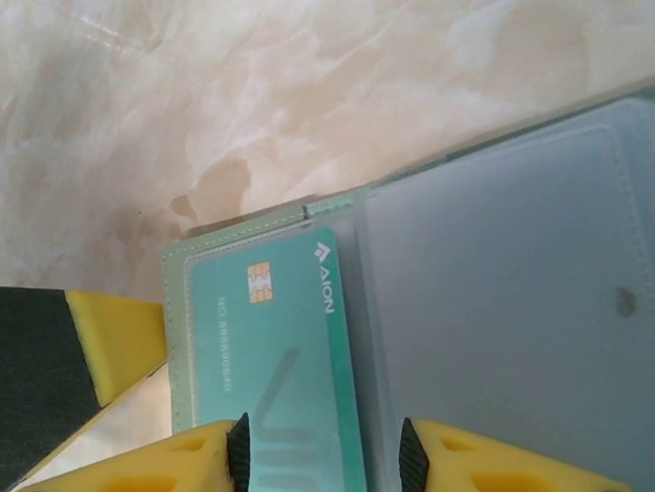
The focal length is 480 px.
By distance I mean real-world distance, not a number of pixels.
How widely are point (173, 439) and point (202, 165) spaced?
10.9 cm

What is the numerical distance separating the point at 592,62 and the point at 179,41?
14.3 cm

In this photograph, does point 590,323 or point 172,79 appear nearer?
point 590,323

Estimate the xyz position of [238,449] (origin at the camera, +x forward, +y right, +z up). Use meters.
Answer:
(0.088, -0.017, -0.039)

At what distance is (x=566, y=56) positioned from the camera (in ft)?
0.337

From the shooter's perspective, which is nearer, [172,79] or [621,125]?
[621,125]

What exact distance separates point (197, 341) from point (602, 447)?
0.107 meters

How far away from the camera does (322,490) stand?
11.4 centimetres

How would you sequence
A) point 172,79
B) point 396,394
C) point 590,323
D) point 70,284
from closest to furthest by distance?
point 590,323 → point 396,394 → point 172,79 → point 70,284

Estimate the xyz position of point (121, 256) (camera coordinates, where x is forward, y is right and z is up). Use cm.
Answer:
(19.1, -8.4, -0.4)

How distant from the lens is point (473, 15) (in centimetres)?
11.5

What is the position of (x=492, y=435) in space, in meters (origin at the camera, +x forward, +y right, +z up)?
(0.095, 0.034, -0.039)

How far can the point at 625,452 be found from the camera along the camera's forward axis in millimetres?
83

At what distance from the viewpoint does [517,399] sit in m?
0.093

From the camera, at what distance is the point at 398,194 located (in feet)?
0.375

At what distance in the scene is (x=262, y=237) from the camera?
0.450ft

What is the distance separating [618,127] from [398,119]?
5.2 centimetres

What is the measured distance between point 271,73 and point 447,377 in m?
0.107

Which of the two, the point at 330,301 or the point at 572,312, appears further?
the point at 330,301

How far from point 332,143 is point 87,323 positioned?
87 mm

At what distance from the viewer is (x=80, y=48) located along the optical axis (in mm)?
225

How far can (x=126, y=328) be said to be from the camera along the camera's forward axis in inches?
5.73

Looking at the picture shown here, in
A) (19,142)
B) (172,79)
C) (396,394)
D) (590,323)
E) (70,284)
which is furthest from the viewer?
(19,142)
